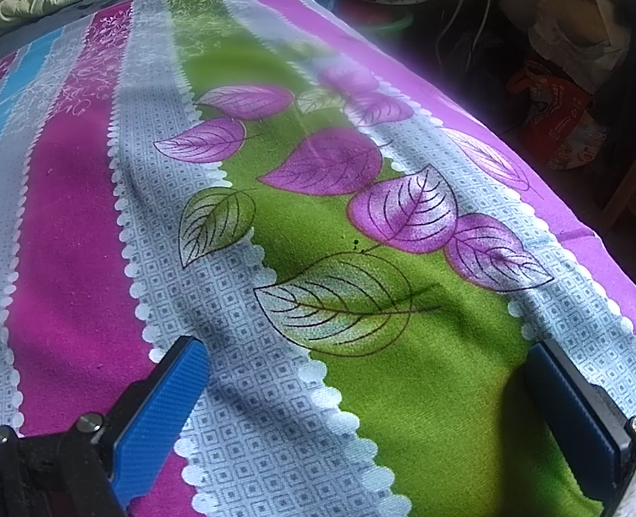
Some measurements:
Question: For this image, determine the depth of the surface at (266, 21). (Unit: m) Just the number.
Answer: 0.276

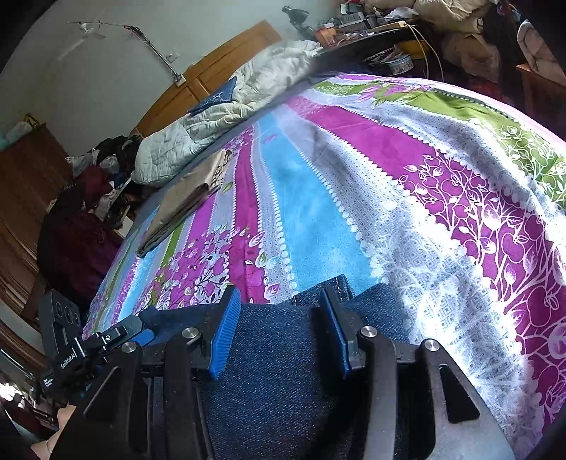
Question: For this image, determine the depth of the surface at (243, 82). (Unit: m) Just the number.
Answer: 0.954

